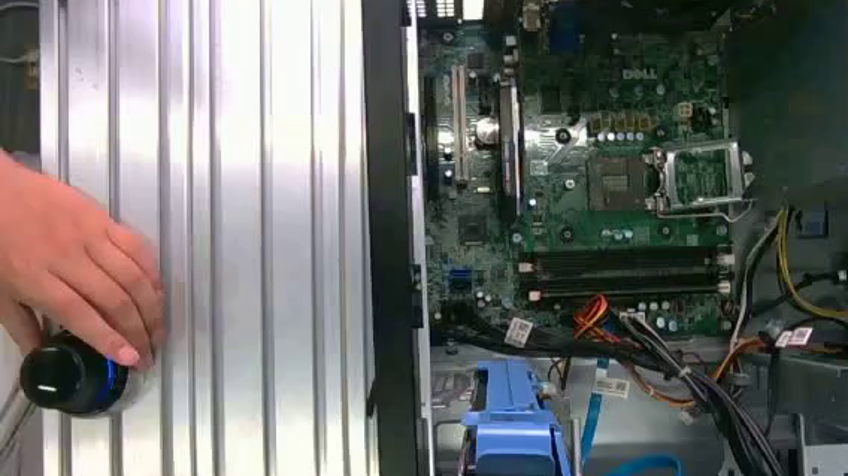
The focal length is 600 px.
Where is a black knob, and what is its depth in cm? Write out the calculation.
Pixel: (67, 376)
Edges: (55, 409), (91, 348)
Span in the image = sqrt((91 - 55)**2 + (409 - 348)**2) = 71 px
Physical span ~ 4.6 cm
Depth = focal length * physical span / span in the image = 600 * 4.6 / 71 = 38.9 cm
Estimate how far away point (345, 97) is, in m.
0.466
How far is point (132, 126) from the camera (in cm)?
46.2
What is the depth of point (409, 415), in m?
0.288
